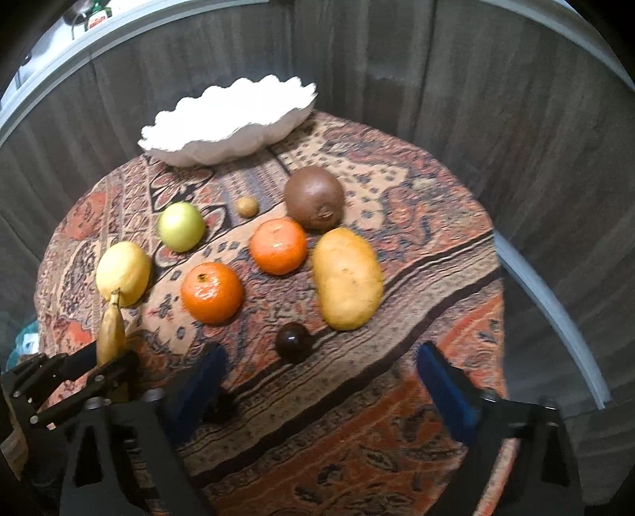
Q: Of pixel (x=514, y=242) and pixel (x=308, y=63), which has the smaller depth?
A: Pixel (x=514, y=242)
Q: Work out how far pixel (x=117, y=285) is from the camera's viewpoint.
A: 15.5 centimeters
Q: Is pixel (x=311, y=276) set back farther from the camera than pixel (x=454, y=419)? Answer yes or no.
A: Yes
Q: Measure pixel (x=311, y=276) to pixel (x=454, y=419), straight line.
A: 15.1 centimeters
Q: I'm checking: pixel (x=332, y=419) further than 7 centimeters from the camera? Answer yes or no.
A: Yes
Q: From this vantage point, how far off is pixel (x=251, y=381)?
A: 15.4 centimeters
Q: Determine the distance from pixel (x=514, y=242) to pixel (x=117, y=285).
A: 46.9 centimeters
